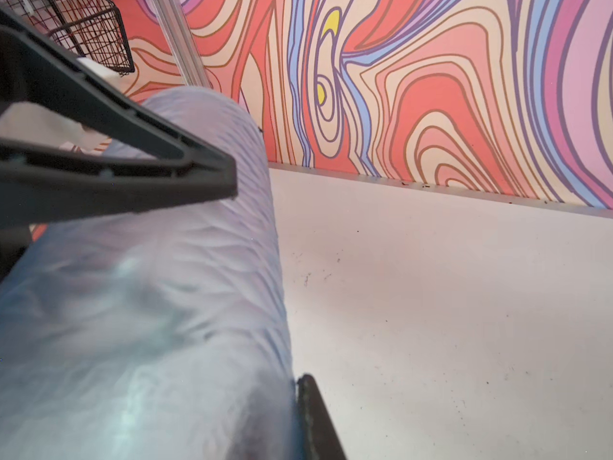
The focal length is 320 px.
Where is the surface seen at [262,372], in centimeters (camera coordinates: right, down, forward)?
(-1.0, 2.9, 7.3)

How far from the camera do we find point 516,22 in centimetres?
37.3

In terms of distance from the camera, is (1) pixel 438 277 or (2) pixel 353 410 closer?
(2) pixel 353 410

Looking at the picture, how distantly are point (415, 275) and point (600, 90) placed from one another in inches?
10.88

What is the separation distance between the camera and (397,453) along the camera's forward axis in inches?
11.80

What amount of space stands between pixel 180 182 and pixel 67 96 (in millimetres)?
39

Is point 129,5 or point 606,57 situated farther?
point 129,5

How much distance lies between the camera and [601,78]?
0.372m

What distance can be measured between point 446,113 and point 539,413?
0.343 metres

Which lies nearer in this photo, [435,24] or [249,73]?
[435,24]

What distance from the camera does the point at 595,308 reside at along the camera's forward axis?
351mm

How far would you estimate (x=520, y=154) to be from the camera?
45.8 centimetres

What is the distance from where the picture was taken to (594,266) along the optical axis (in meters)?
0.382

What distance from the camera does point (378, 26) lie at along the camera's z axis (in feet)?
1.438

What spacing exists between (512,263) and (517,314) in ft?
0.210

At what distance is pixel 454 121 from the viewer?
0.472 metres

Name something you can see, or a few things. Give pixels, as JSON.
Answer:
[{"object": "blue glass", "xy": [134, 321]}]

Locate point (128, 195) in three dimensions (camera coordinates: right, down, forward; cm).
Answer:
(-3.9, -0.7, 6.7)
